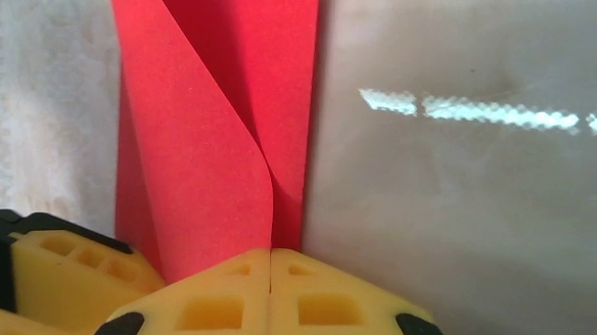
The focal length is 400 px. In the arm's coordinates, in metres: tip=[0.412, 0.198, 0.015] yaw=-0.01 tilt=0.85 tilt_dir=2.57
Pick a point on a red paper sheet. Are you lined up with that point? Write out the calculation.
Red paper sheet: at (219, 56)
Going straight down, the gripper lands at: (288, 262)
Gap right in the image: about -0.018 m
Gap up in the image: about 0.051 m
Image right, in the arm's axes = (cos(yaw), sin(yaw)) = (cos(-0.01), sin(-0.01)) = (1.000, -0.010)
Image up, in the arm's axes = (-sin(yaw), cos(yaw)) = (0.010, 1.000)
Move = gap right * image right + gap up * image up = -0.018 * (1.000, -0.010) + 0.051 * (0.010, 1.000) = (-0.017, 0.051) m
Goal = tip + move = (0.412, 0.198) + (-0.017, 0.051) = (0.395, 0.249) m
Distance to move = sqrt((-0.017)^2 + 0.051^2) = 0.054 m
Lined up (within 0.02 m)? 0.054 >= 0.02, so no
